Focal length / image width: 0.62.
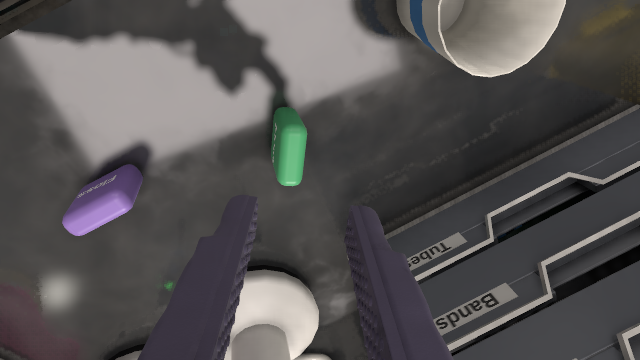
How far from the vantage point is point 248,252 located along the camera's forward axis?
0.14 m

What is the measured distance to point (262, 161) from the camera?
11.02 inches

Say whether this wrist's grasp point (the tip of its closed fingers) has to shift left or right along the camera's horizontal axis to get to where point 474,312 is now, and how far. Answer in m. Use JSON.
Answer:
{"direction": "right", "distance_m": 0.098}

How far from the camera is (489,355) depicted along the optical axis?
0.21m

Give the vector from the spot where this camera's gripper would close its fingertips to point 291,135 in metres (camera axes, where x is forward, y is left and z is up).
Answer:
(0.061, 0.009, 0.042)

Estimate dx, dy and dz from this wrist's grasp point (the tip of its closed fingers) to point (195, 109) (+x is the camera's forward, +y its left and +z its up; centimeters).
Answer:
(8.7, 7.2, 6.1)

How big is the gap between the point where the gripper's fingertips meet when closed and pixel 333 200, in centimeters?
14.1

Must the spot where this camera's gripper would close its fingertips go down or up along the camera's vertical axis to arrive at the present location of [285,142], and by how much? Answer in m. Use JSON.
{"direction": "up", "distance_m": 0.038}

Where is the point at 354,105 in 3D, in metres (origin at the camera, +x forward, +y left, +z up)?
(0.276, -0.024, 0.052)

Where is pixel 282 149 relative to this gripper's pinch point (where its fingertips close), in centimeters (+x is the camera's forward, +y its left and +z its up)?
(6.6, 1.4, 3.4)

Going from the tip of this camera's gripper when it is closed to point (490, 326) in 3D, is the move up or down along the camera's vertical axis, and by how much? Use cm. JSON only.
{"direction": "down", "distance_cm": 6.6}

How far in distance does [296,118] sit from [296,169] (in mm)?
31

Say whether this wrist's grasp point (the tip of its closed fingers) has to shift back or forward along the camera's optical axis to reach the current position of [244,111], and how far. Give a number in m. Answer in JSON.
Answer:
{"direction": "forward", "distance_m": 0.094}

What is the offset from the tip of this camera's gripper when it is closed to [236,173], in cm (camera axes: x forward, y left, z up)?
(11.3, 5.1, 2.1)

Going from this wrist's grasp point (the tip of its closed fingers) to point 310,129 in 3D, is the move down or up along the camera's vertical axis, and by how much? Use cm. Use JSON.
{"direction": "up", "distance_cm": 5.1}

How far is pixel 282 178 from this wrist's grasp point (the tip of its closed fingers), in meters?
0.08

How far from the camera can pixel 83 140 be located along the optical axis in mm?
248

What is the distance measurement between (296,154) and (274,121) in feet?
0.12

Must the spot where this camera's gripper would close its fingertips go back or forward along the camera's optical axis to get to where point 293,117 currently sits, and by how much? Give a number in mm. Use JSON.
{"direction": "forward", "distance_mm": 74}

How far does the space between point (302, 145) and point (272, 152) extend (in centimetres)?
3.8
